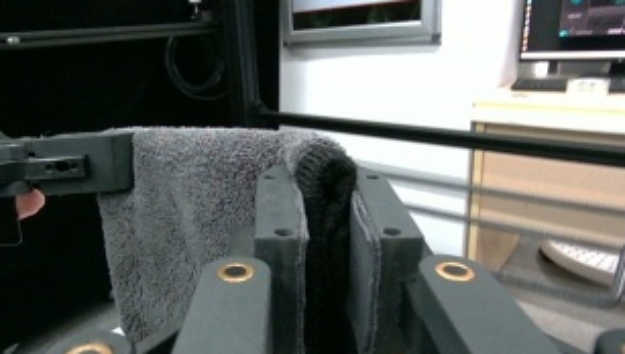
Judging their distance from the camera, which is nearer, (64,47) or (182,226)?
(182,226)

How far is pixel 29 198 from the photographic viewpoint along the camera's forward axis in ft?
0.640

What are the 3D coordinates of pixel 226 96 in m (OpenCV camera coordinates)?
(-0.324, -0.303, 1.641)

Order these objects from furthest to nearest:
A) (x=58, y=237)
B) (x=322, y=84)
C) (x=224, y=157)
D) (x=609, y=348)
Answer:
1. (x=322, y=84)
2. (x=58, y=237)
3. (x=224, y=157)
4. (x=609, y=348)

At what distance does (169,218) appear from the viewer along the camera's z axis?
0.161 meters

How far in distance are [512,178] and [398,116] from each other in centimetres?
40.4

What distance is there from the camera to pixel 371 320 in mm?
83

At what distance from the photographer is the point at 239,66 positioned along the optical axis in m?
1.466

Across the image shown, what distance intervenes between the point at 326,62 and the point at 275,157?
1.593 metres

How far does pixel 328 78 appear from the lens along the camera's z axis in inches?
65.53

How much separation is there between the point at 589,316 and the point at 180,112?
1.515 m

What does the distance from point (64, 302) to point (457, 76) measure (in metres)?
1.442

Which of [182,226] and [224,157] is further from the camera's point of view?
[182,226]

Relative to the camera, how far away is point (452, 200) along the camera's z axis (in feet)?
4.950

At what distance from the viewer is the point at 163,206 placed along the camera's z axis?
163 millimetres

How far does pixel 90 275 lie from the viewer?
143.8cm

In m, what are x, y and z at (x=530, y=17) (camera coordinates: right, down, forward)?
(0.757, -0.560, 1.598)
